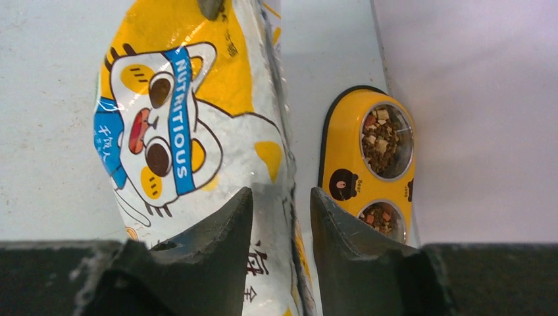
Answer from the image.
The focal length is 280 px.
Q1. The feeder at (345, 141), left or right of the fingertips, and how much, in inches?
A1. 4.2 inches right

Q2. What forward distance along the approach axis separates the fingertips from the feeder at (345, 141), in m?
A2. 0.234 meters

